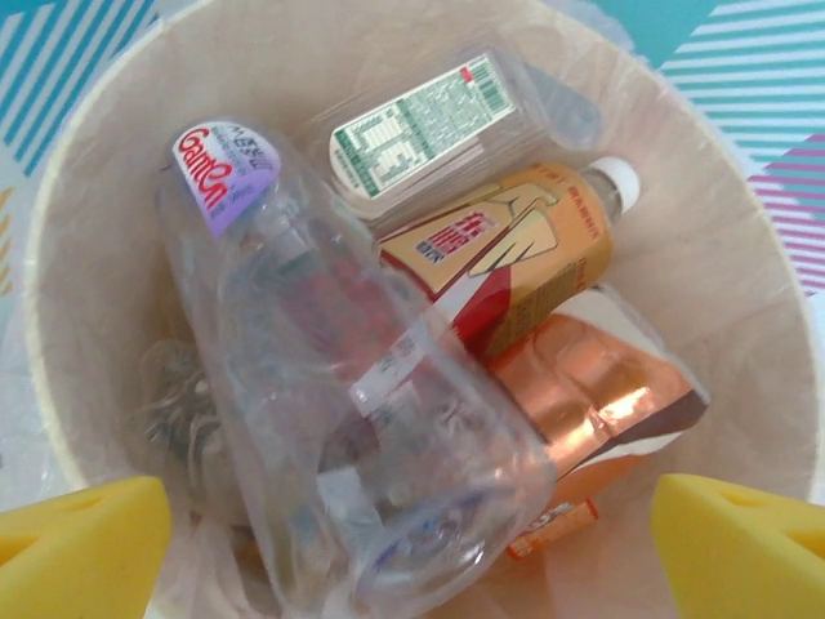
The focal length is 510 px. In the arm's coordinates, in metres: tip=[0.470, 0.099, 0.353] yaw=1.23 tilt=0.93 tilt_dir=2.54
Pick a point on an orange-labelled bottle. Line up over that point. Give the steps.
Orange-labelled bottle: pixel (516, 253)
Going straight down, the gripper lands at: (355, 514)
Gap right in the picture ≈ 0.062 m
Gap up in the picture ≈ 0.094 m
Picture right, in the arm's axes = (cos(yaw), sin(yaw)) = (cos(1.23), sin(1.23)) = (0.334, 0.942)
Picture up, in the arm's axes = (-sin(yaw), cos(yaw)) = (-0.942, 0.334)
Move = gap right × picture right + gap up × picture up = 0.062 × (0.334, 0.942) + 0.094 × (-0.942, 0.334) = (-0.068, 0.090) m
Goal = tip + move = (0.470, 0.099) + (-0.068, 0.090) = (0.402, 0.189) m
Length of the move = √((-0.068)² + 0.090²) = 0.113 m
Lined up before the move (within 0.02 m)? 0.113 ≥ 0.02, so no
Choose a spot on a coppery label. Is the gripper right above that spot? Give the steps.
Coppery label: pixel (585, 395)
Going straight down, the gripper lands at: (355, 514)
Gap right in the picture ≈ 0.069 m
Gap up in the picture ≈ 0.034 m
Picture right, in the arm's axes = (cos(yaw), sin(yaw)) = (cos(1.23), sin(1.23)) = (0.334, 0.942)
Picture up, in the arm's axes = (-sin(yaw), cos(yaw)) = (-0.942, 0.334)
Move = gap right × picture right + gap up × picture up = 0.069 × (0.334, 0.942) + 0.034 × (-0.942, 0.334) = (-0.009, 0.076) m
Goal = tip + move = (0.470, 0.099) + (-0.009, 0.076) = (0.461, 0.175) m
Length of the move = √((-0.009)² + 0.076²) = 0.077 m
Lined up (within 0.02 m)? 0.077 ≥ 0.02, so no
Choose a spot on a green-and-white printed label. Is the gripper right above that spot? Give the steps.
Green-and-white printed label: pixel (420, 121)
Going straight down, the gripper lands at: (355, 514)
Gap right in the picture ≈ 0.025 m
Gap up in the picture ≈ 0.149 m
Picture right, in the arm's axes = (cos(yaw), sin(yaw)) = (cos(1.23), sin(1.23)) = (0.334, 0.942)
Picture up, in the arm's axes = (-sin(yaw), cos(yaw)) = (-0.942, 0.334)
Move = gap right × picture right + gap up × picture up = 0.025 × (0.334, 0.942) + 0.149 × (-0.942, 0.334) = (-0.132, 0.073) m
Goal = tip + move = (0.470, 0.099) + (-0.132, 0.073) = (0.338, 0.172) m
Length of the move = √((-0.132)² + 0.073²) = 0.151 m
Lined up (within 0.02 m)? 0.151 ≥ 0.02, so no
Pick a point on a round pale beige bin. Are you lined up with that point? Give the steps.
Round pale beige bin: pixel (759, 295)
Going straight down, the gripper lands at: (355, 514)
Gap right in the picture ≈ 0.167 m
Gap up in the picture ≈ 0.085 m
Picture right, in the arm's axes = (cos(yaw), sin(yaw)) = (cos(1.23), sin(1.23)) = (0.334, 0.942)
Picture up, in the arm's axes = (-sin(yaw), cos(yaw)) = (-0.942, 0.334)
Move = gap right × picture right + gap up × picture up = 0.167 × (0.334, 0.942) + 0.085 × (-0.942, 0.334) = (-0.024, 0.186) m
Goal = tip + move = (0.470, 0.099) + (-0.024, 0.186) = (0.446, 0.285) m
Length of the move = √((-0.024)² + 0.186²) = 0.188 m
Lined up (within 0.02 m)? 0.188 ≥ 0.02, so no
